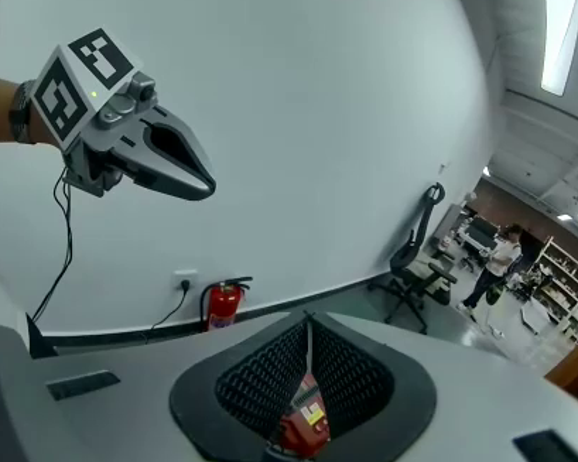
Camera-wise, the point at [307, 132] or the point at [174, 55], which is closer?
Looks like the point at [174, 55].

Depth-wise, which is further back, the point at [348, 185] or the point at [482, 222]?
The point at [482, 222], I'd say.

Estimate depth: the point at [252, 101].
Approximately 0.552 metres.

